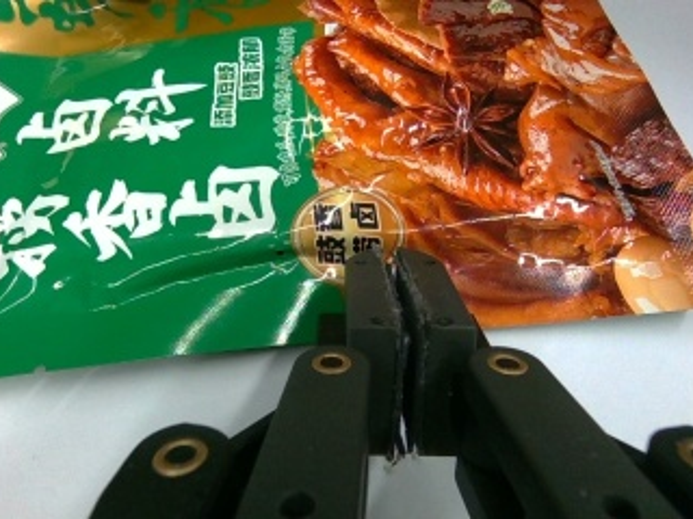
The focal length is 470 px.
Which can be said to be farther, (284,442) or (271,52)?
(271,52)

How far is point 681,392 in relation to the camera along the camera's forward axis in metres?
0.111

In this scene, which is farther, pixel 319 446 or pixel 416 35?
pixel 416 35

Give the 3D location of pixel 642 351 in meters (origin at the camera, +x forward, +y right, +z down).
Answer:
(0.115, 0.073, 0.023)

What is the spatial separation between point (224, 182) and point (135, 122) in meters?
0.038

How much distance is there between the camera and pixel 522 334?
116 millimetres

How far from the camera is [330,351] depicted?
0.071m

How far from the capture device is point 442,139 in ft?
0.405

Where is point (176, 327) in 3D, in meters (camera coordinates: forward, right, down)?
(0.108, -0.039, 0.016)

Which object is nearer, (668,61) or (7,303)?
(7,303)

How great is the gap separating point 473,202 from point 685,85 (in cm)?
9.8

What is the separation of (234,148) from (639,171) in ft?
0.351

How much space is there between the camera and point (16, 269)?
0.371 ft

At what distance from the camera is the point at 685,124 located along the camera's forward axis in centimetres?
14.5

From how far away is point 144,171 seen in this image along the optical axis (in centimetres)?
12.3

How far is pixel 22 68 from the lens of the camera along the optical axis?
0.145 metres

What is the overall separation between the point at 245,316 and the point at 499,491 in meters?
0.065

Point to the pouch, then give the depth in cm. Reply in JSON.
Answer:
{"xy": [161, 206], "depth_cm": 11.7}
